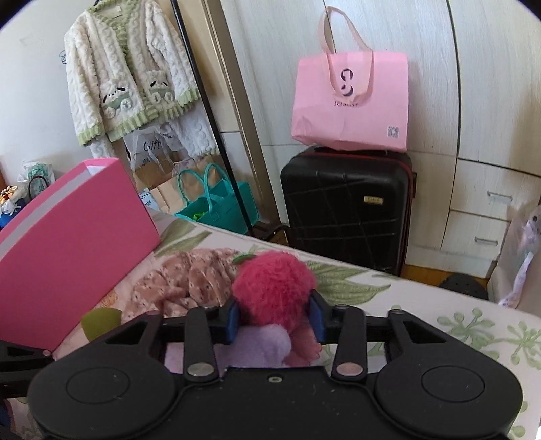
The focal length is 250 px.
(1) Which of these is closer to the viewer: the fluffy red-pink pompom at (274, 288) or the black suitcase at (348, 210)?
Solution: The fluffy red-pink pompom sits closer.
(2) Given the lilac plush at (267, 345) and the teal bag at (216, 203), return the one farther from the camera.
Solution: The teal bag, by depth.
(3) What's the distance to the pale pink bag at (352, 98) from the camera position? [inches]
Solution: About 21.1 in.
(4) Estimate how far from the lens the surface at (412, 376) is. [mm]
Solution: Close to 48 mm.
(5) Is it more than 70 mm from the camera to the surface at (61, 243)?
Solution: yes
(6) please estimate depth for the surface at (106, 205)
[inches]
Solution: 8.1 in or so.
